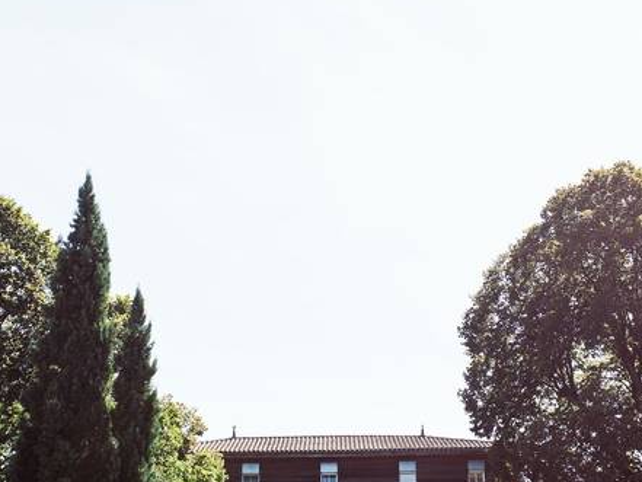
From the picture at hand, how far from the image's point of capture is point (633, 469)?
2445 cm

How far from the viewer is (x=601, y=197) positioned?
26805 mm

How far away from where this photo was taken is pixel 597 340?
2588cm

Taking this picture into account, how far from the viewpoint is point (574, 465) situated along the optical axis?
2470 centimetres

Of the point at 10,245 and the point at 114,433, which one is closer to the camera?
the point at 114,433

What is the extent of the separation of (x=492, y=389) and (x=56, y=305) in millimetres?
11116

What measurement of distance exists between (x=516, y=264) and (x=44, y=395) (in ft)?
40.8

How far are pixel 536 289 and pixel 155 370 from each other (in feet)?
32.9

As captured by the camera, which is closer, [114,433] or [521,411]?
[114,433]

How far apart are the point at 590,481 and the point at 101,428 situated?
1093cm

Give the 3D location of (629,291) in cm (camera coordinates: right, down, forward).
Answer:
(673, 111, 2558)

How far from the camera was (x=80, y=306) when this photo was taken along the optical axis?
65.6ft

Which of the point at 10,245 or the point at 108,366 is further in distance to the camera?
the point at 10,245

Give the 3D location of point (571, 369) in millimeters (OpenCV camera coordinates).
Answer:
(5708, 2920, 26658)

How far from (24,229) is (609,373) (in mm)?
13895

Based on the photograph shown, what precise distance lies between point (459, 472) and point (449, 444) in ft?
3.76

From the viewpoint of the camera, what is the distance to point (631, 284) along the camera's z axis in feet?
83.9

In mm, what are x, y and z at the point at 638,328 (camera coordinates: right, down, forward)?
(6949, 1912, 25623)

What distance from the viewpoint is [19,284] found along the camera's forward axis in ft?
88.4

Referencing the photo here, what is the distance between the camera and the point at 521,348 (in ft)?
86.9

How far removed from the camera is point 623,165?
2713cm
